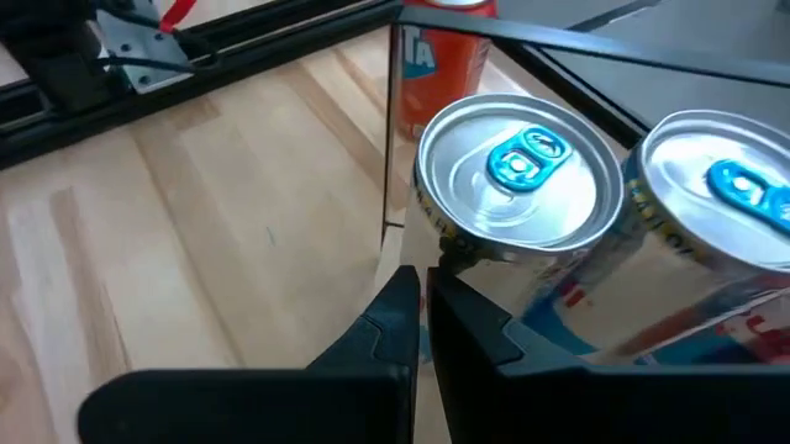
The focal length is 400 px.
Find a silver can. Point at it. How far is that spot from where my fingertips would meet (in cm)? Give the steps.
Where the fingertips would meet: at (431, 287), depth ≈ 10.9 cm
Silver can: at (519, 185), depth ≈ 10.1 cm
Ahead = object depth - fingertip depth = 10.1 - 10.9 = -0.8 cm
Right of the fingertips ≈ 2.1 cm
Down from the fingertips ≈ -2.7 cm
Straight-line distance = √(ahead² + right² + down²) = √((-0.8)² + 2.1² + (-2.7)²) = 3.5 cm
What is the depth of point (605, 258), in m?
0.120
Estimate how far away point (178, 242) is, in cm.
28.6
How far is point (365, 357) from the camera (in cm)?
6.0
